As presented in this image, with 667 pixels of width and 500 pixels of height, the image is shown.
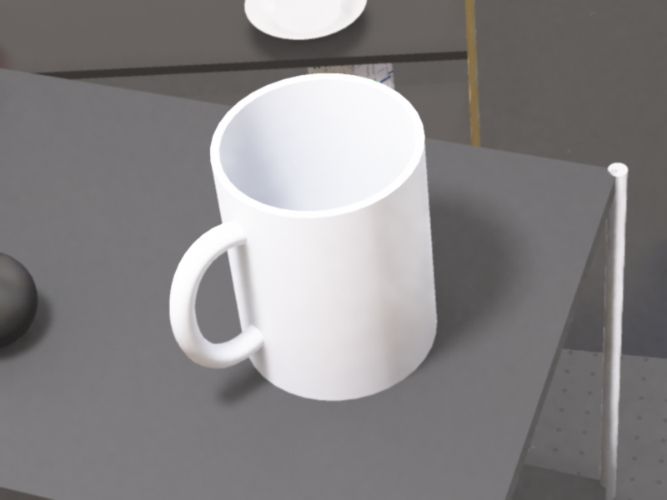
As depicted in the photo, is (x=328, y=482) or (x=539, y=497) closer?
(x=328, y=482)

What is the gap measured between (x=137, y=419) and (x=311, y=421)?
0.07 metres

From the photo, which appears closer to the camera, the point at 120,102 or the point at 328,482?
the point at 328,482

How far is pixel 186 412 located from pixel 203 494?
1.75 inches

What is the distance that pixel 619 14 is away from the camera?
2814 mm

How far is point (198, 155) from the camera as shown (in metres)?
0.88

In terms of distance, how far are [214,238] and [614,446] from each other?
361 millimetres

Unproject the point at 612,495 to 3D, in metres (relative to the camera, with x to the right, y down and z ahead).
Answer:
(0.156, 0.137, 1.016)

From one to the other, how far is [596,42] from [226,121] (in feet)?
6.91

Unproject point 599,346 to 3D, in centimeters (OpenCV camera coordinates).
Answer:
(34.1, 12.4, 234.1)

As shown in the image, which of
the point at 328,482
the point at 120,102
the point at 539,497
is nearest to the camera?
the point at 328,482

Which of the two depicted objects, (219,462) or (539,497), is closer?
(219,462)

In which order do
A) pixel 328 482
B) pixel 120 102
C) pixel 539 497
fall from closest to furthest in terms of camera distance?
pixel 328 482 < pixel 120 102 < pixel 539 497

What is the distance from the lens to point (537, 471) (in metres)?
1.02

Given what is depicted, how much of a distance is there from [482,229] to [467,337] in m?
0.07

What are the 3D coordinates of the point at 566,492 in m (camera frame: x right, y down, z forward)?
(0.129, 0.134, 1.011)

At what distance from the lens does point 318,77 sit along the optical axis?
0.74 m

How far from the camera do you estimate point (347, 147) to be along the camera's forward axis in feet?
2.52

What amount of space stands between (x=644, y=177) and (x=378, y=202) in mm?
1910

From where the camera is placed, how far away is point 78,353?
794 mm

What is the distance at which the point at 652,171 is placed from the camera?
2.56 m

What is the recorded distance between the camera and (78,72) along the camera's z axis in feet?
7.13

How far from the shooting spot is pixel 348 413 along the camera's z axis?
757 mm
